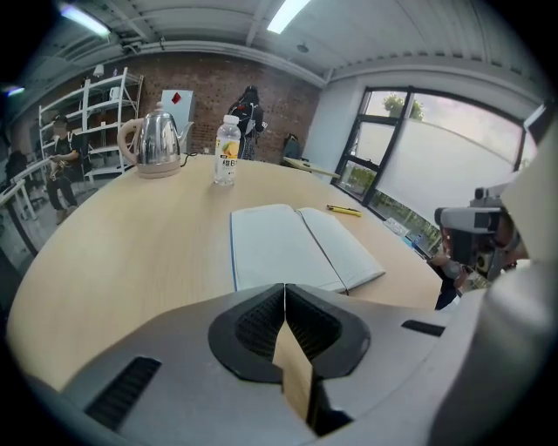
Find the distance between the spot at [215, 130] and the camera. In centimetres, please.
221.1 centimetres
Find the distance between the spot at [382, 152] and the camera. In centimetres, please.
171.4 centimetres
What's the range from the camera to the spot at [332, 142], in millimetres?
2410 millimetres
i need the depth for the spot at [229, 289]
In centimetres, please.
14.2 centimetres
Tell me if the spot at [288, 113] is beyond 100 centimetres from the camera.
Yep
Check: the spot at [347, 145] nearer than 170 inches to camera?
Yep
